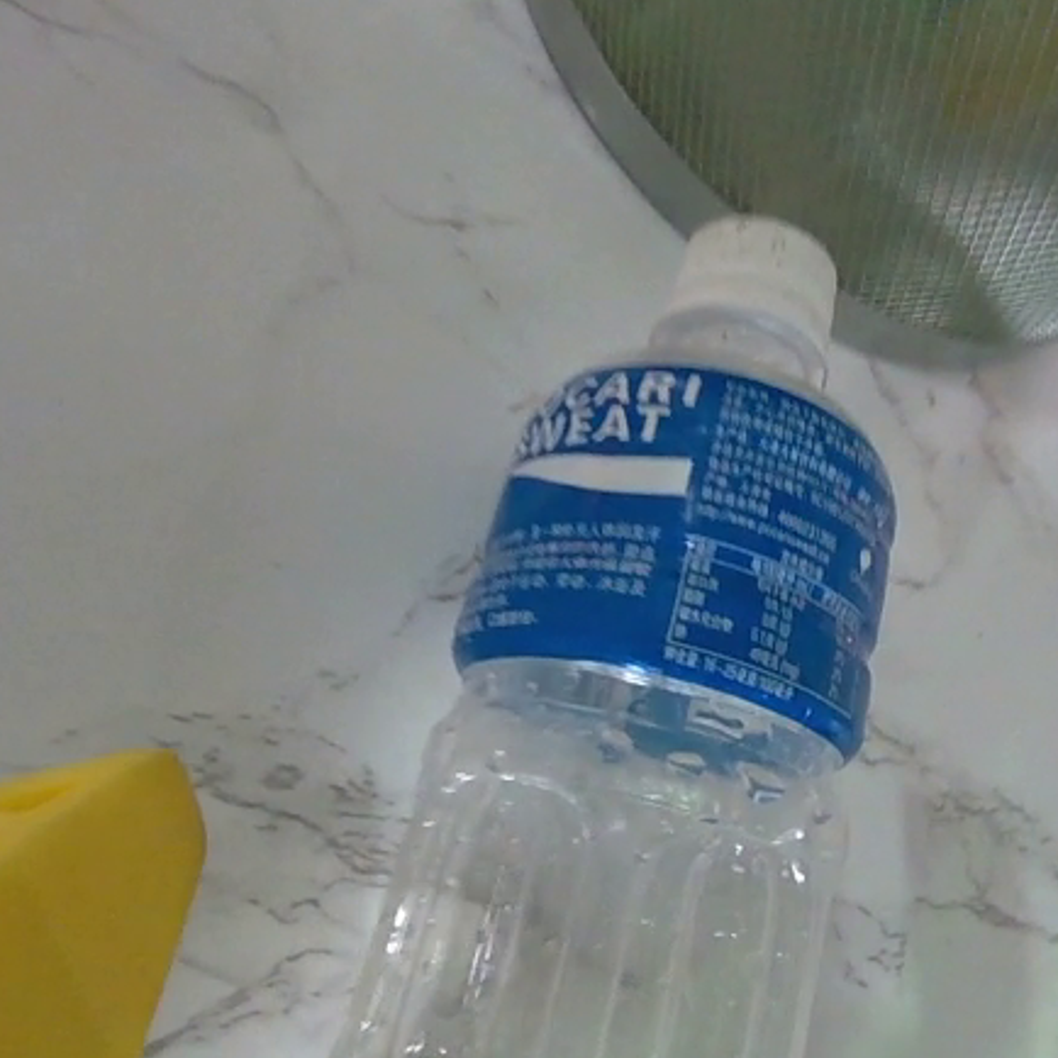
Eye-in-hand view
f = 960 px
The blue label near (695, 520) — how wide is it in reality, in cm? About 5.8 centimetres across.
